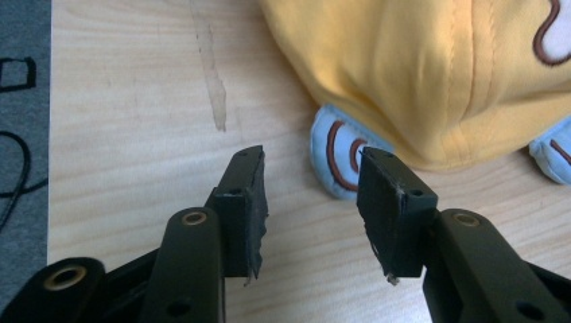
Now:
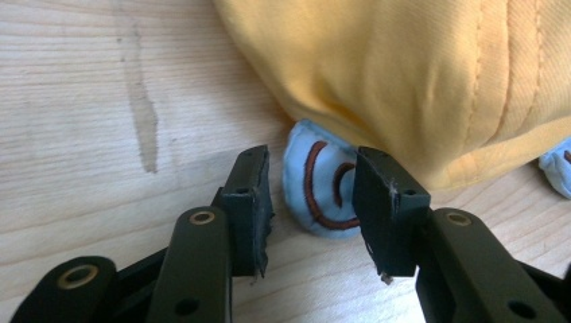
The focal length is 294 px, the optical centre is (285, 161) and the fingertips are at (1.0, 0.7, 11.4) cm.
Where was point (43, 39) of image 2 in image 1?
[144, 36]
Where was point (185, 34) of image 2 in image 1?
[244, 33]
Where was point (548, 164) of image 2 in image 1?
[537, 151]
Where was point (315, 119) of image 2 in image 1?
[336, 103]
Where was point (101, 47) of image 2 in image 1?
[185, 41]
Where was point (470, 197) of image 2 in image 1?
[469, 178]
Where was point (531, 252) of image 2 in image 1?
[526, 234]
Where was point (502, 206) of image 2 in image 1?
[499, 188]
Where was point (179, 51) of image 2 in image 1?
[241, 45]
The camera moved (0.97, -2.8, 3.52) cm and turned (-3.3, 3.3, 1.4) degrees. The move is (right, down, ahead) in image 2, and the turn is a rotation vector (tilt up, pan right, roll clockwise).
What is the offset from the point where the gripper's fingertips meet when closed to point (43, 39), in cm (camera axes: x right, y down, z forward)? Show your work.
Same point in image 1: (144, 36)
Lens distortion: small
Corrected for the turn = (144, 36) rotated by (3.3, -3.3, -1.4) degrees = (115, 15)
Disparity in x = 115 - 43 = 72 px
Pixels from centre = 115 - 285 = -170 px
Depth = (focal length · move right - pixels from centre · move ahead) / disparity = (294 · 0.97 - (-170) · 3.52) / 72 = (285.18 - (-598.4)) / 72 = 883.58 / 72 = 12.3 cm
Right of the camera = (x - centre x) · depth / focal length = (43 - 285) · 12.3 / 294 = -10.1 cm
Down from the camera = (y - centre y) · depth / focal length = (39 - 161) · 12.3 / 294 = -5.1 cm
From the fingertips = (right, down, depth) - fingertips = (-10.1, -5.1, 12.3) - (1.0, 0.7, 11.4) = (-11.1, -5.8, 0.9) cm
If I closed now, would that point be between the fingertips? no
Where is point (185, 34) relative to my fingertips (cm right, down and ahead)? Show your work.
Same point in image 1: (244, 33)
Lens distortion: small
Corrected for the turn = (244, 33) rotated by (3.3, -3.3, -1.4) degrees = (222, 12)
Disparity in x = 222 - 185 = 37 px
Pixels from centre = 222 - 285 = -63 px
Depth = (focal length · move right - pixels from centre · move ahead) / disparity = (294 · 0.97 - (-63) · 3.52) / 37 = (285.18 - (-221.76)) / 37 = 506.94 / 37 = 13.7 cm
Right of the camera = (x - centre x) · depth / focal length = (185 - 285) · 13.7 / 294 = -4.7 cm
Down from the camera = (y - centre y) · depth / focal length = (34 - 161) · 13.7 / 294 = -5.9 cm
From the fingertips = (right, down, depth) - fingertips = (-4.7, -5.9, 13.7) - (1.0, 0.7, 11.4) = (-5.7, -6.6, 2.3) cm
If I closed now, would that point be between the fingertips? no
